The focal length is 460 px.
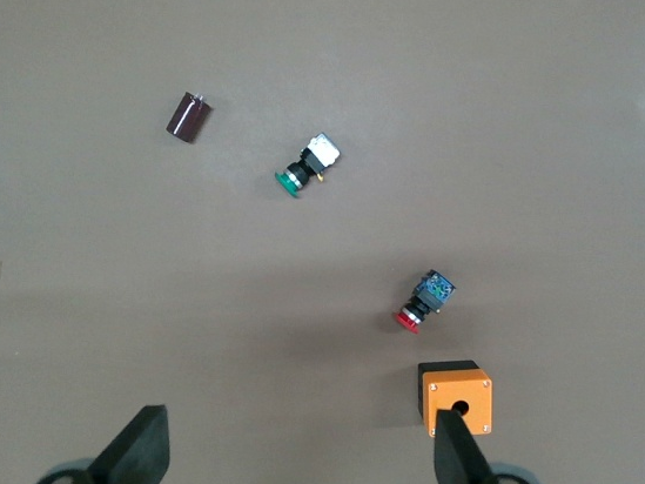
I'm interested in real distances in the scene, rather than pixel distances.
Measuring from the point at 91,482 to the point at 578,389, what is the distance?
646 millimetres

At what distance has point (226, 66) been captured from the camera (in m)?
0.548

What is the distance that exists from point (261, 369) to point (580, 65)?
552mm

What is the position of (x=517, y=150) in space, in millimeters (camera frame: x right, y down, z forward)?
(242, -113, 558)

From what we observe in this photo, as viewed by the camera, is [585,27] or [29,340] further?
[29,340]

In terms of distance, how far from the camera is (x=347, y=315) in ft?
1.921

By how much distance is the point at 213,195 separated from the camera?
1.863 ft

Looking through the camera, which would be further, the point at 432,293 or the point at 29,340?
the point at 29,340

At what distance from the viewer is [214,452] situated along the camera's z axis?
2.004ft

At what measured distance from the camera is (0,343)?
0.593m

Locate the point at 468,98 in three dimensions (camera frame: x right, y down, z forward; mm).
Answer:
(177, -175, 551)

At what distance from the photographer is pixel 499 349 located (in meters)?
0.590

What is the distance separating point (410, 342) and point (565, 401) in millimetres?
231

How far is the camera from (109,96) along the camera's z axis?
0.554m

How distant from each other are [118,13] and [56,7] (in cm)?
7.1

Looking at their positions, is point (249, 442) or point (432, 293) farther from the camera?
point (249, 442)

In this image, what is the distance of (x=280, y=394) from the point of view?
600mm

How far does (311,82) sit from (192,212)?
0.215 m

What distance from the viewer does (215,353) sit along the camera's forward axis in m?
0.593

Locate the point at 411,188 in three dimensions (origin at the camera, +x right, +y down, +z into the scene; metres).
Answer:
(0.111, -0.066, 0.565)

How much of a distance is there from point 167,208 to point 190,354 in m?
0.191
